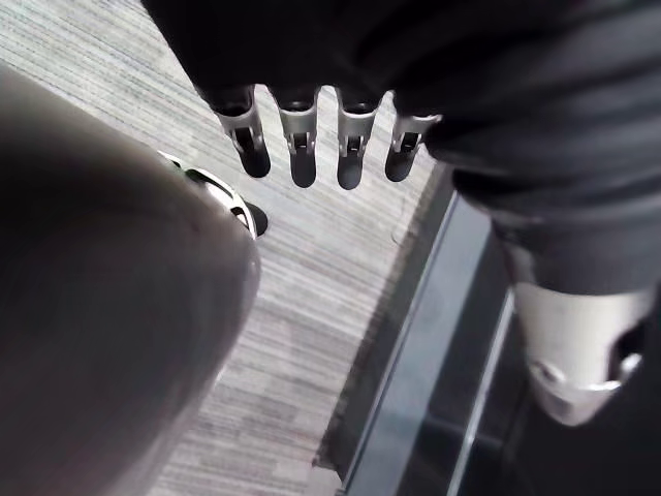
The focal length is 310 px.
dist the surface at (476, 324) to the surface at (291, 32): 624 mm
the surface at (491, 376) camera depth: 611 mm
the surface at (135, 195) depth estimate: 143 mm
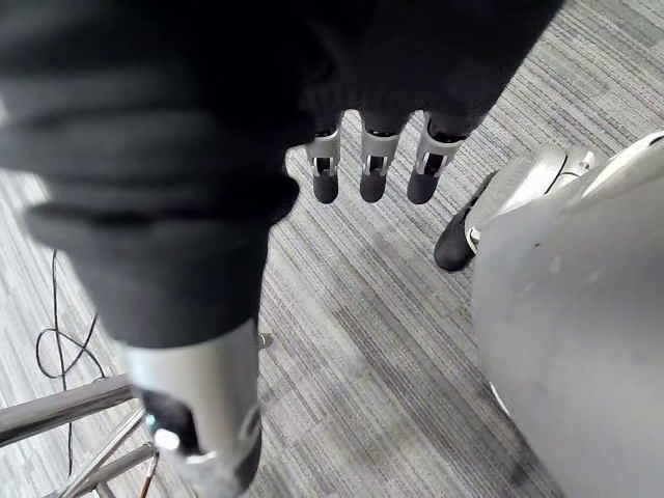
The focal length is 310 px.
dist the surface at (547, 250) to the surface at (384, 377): 476 mm
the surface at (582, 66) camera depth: 505 mm
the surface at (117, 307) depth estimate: 59 mm
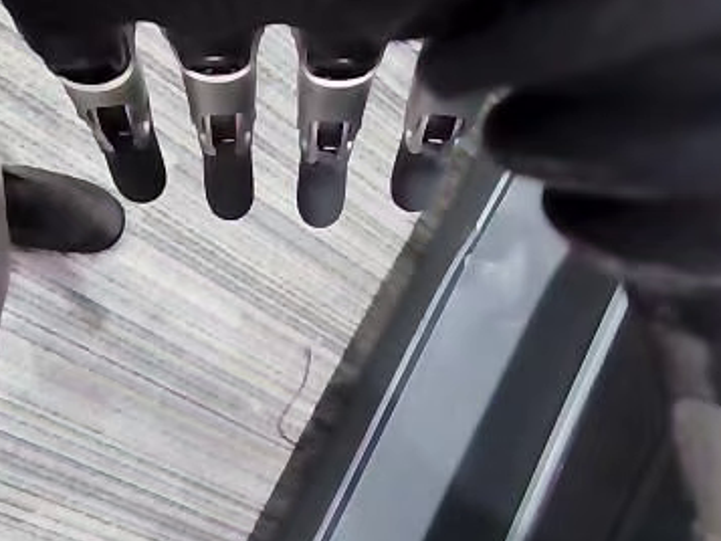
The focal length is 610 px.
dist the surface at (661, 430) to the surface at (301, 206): 637 mm
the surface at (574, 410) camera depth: 629 mm
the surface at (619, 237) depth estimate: 75 mm
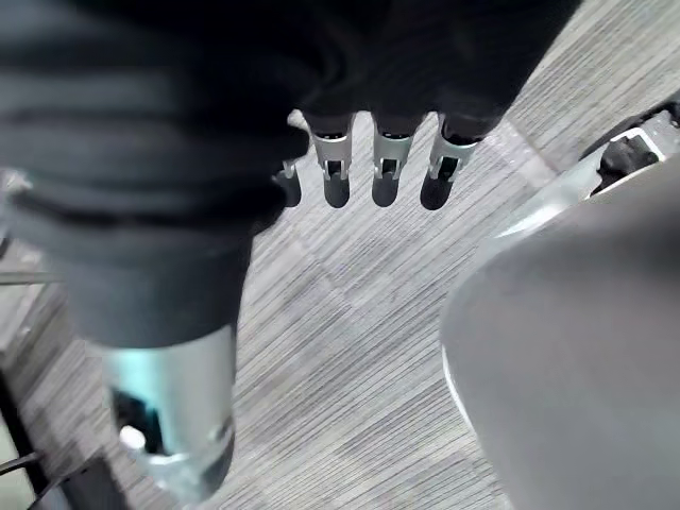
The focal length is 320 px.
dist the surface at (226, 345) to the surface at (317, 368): 618 mm
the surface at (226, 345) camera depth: 72 mm
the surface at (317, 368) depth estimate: 660 mm
